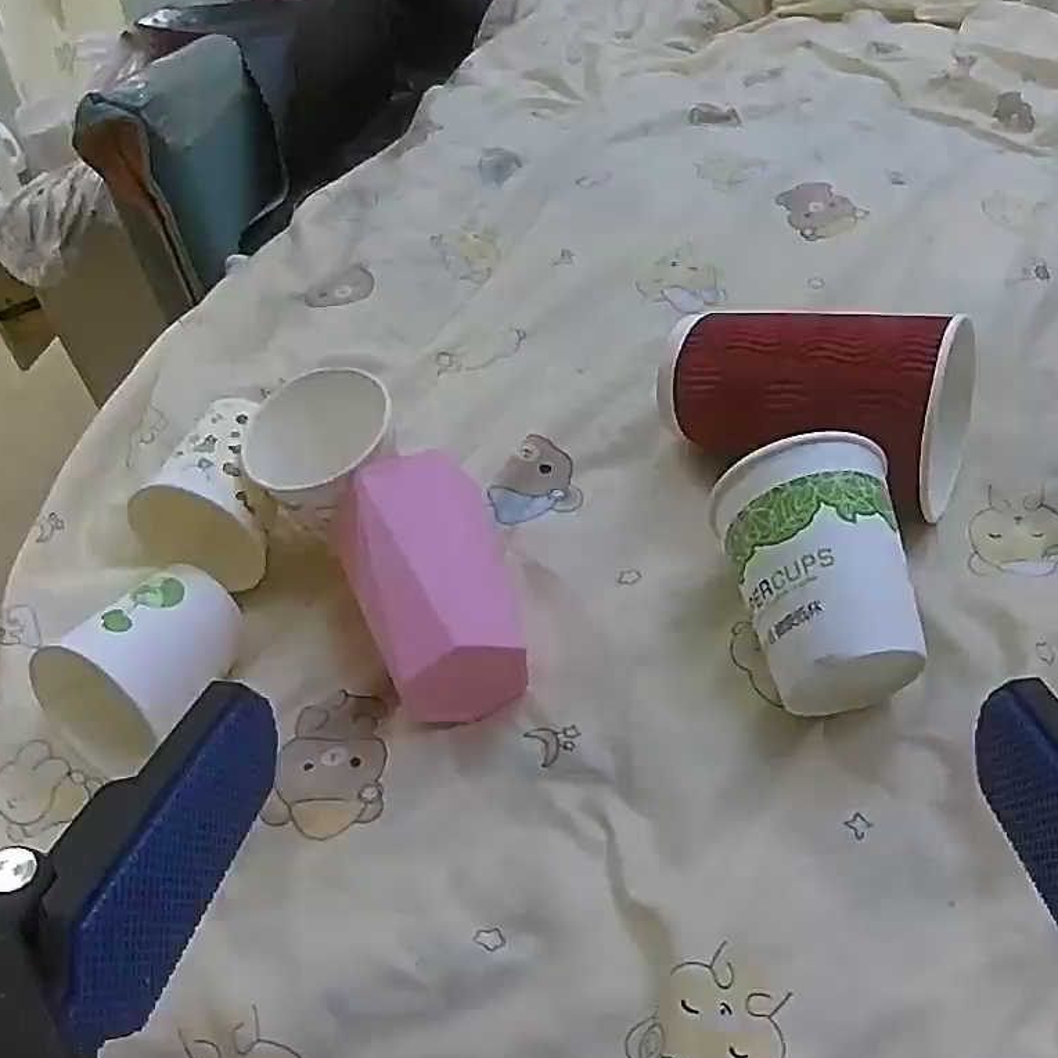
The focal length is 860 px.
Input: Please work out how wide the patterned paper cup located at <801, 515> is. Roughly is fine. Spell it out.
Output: fifty-seven millimetres
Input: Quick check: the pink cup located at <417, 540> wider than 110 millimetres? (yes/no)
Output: no
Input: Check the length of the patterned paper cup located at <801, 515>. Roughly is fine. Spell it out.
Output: ninety-seven millimetres
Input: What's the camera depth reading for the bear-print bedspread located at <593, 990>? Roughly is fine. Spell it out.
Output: two hundred fifteen millimetres
